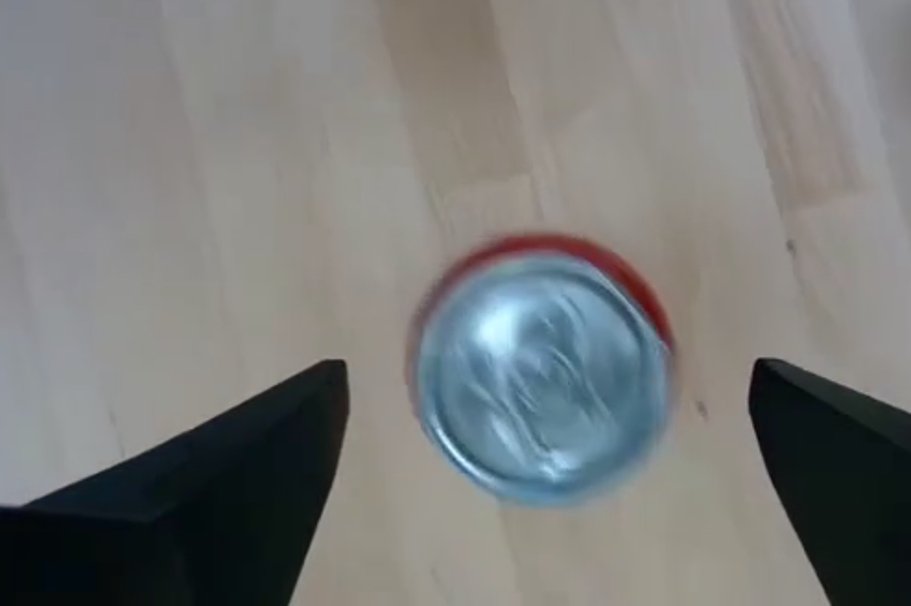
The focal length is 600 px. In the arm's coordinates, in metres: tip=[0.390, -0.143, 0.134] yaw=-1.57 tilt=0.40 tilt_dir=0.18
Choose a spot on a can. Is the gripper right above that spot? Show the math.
Can: pixel (543, 336)
Where the gripper would land: (536, 342)
Error right in the picture ≈ 0.002 m
Error up in the picture ≈ 0.003 m
Picture right, in the arm's axes = (cos(yaw), sin(yaw)) = (cos(-1.57), sin(-1.57)) = (0.001, -1.000)
Picture up, in the arm's axes = (-sin(yaw), cos(yaw)) = (1.000, 0.001)
Move = error right * picture right + error up * picture up = 0.002 * (0.001, -1.000) + 0.003 * (1.000, 0.001) = (0.003, -0.002) m
Target = tip + move = (0.390, -0.143) + (0.003, -0.002) = (0.393, -0.145) m
Distance to move = sqrt(0.003^2 + (-0.002)^2) = 0.004 m
Lined up (within 0.02 m)? 0.004 < 0.02, so yes
